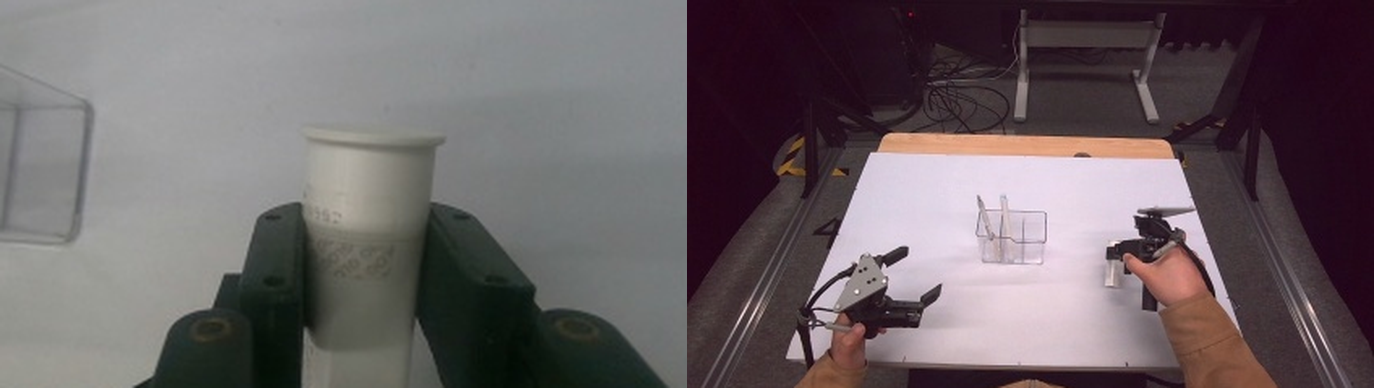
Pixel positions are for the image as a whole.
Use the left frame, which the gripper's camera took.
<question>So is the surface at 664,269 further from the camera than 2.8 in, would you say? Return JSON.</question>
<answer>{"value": true}</answer>
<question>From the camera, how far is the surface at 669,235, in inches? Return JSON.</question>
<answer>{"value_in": 5}</answer>
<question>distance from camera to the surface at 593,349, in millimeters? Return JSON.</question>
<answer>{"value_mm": 67}</answer>
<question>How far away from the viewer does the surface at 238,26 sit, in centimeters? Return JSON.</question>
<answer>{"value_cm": 18}</answer>
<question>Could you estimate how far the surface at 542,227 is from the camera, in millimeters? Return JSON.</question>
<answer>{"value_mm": 142}</answer>
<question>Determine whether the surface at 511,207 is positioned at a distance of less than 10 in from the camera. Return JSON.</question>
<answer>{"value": true}</answer>
